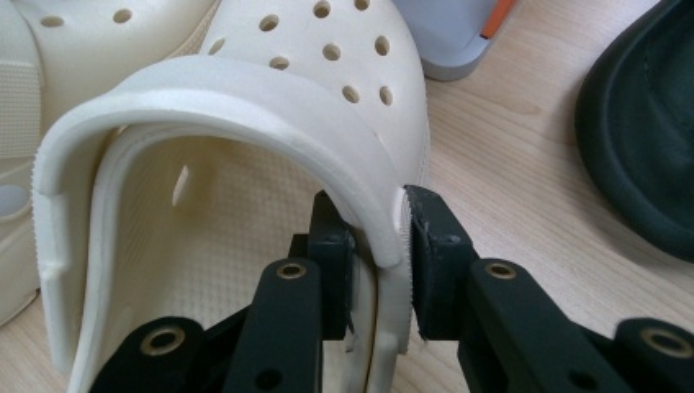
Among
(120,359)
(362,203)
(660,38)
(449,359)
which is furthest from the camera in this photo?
(660,38)

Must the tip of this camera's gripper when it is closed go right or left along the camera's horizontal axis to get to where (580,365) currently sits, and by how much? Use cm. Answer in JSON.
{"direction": "right", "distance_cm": 2.3}

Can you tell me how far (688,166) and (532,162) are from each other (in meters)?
0.066

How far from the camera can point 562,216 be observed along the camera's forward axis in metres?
0.181

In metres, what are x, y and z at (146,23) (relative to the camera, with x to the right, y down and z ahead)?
(-0.094, -0.081, 0.166)

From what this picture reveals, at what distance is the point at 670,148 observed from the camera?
17.1 centimetres

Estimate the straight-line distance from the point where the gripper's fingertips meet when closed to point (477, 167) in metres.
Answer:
0.104

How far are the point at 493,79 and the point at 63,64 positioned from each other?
0.214m

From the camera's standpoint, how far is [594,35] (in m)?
0.214

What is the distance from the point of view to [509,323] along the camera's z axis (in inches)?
2.23

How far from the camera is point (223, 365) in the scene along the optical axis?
2.46 inches

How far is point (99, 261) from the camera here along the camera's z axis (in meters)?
0.087

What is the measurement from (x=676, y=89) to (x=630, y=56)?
1.09 inches

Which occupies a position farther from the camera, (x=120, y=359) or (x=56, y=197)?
(x=56, y=197)

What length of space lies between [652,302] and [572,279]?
3.6 centimetres

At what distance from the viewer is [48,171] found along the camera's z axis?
0.071 meters

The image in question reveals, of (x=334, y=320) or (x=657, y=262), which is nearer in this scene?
(x=334, y=320)

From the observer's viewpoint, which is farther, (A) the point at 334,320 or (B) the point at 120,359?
(A) the point at 334,320

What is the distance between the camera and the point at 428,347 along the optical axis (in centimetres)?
16.7

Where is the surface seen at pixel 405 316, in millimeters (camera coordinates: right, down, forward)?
(14, 28, 83)

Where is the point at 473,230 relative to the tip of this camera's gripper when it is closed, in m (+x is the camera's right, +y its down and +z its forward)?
(0.057, 0.011, 0.070)

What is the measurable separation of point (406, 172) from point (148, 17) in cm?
14.7

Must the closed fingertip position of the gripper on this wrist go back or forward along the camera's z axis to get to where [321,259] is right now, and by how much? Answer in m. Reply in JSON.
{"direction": "back", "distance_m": 0.037}

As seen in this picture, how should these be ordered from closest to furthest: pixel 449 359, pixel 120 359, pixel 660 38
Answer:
pixel 120 359 < pixel 449 359 < pixel 660 38

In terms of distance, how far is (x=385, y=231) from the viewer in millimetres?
76

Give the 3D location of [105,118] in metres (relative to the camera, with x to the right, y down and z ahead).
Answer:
(-0.044, -0.014, 0.065)

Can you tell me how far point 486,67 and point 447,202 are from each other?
89mm
